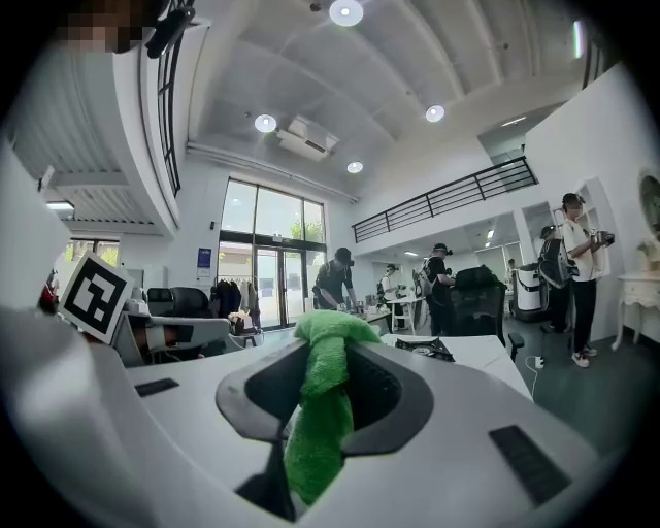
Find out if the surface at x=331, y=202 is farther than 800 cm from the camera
No.
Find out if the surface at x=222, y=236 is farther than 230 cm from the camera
Yes.
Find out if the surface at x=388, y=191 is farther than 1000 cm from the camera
No.
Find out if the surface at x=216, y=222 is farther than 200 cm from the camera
Yes.
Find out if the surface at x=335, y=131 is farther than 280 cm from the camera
Yes.
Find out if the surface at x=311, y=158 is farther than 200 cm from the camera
Yes.
